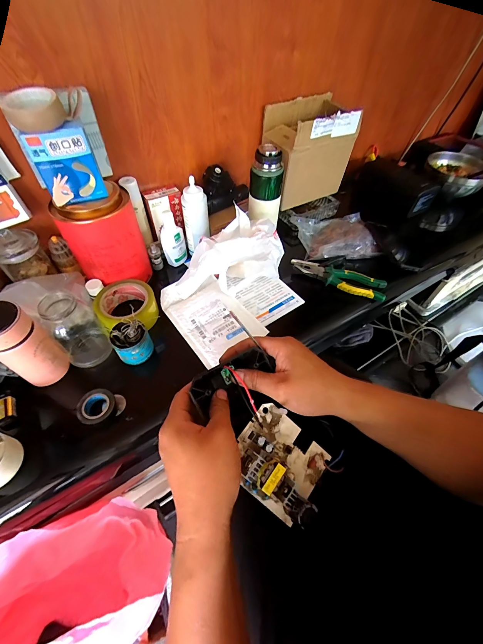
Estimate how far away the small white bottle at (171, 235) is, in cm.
58.1
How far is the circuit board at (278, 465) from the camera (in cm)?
28.0
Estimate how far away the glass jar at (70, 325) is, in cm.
42.3
